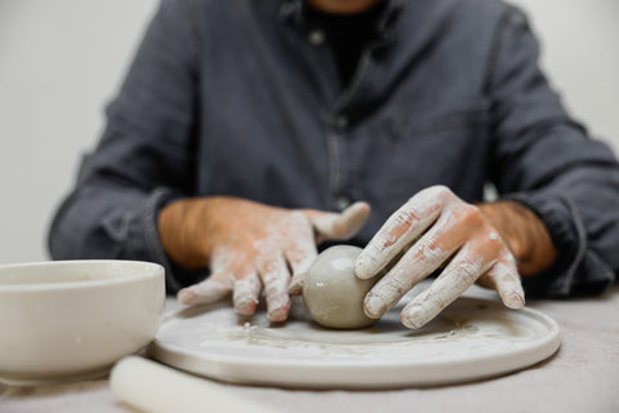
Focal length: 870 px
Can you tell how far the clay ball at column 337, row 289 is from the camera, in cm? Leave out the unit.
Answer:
62.4
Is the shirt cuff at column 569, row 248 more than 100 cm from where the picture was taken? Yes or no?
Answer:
no
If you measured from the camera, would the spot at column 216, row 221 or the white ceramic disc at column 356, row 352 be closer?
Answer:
white ceramic disc at column 356, row 352
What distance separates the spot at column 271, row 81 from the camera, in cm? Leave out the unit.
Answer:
102.1
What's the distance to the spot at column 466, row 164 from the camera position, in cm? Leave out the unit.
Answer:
103.4
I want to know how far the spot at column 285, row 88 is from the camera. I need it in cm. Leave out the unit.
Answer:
101.0
